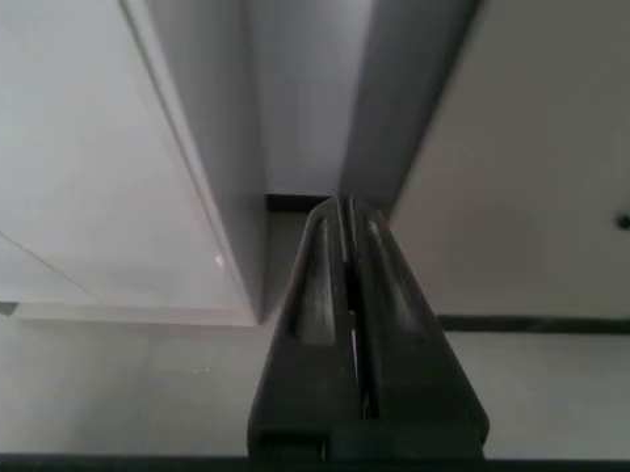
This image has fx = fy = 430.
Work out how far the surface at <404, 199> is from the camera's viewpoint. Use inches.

The depth is 19.9 in.

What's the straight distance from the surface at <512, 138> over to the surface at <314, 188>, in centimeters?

They're about 72.0 cm apart.

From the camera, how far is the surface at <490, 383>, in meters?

Estimated at 1.003 m.

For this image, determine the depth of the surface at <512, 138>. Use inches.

15.9 in from the camera.

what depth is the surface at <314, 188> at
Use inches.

43.3 in from the camera.

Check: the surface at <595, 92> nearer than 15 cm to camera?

no

